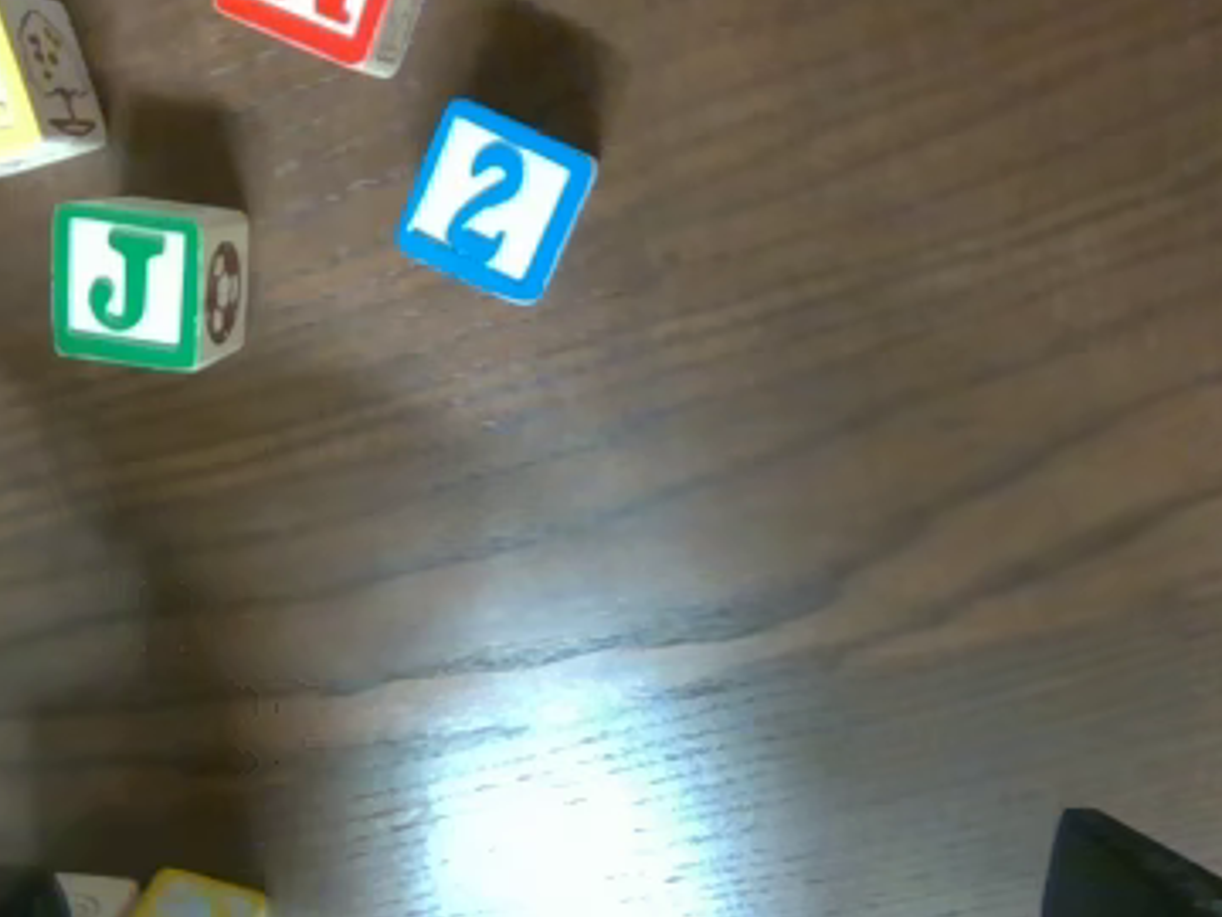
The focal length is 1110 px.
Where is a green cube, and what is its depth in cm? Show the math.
Position in the image: (147, 256)
Opposite edges: (56, 281), (246, 288)
Apparent size = sqrt((246 - 56)^2 + (288 - 281)^2) = 190 px
Actual size: about 3.7 cm
Depth = focal length * actual size / apparent size = 1110 * 3.7 / 190 = 21.6 cm
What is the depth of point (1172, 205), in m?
0.222
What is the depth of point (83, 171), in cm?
23.9
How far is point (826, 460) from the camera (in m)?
0.244
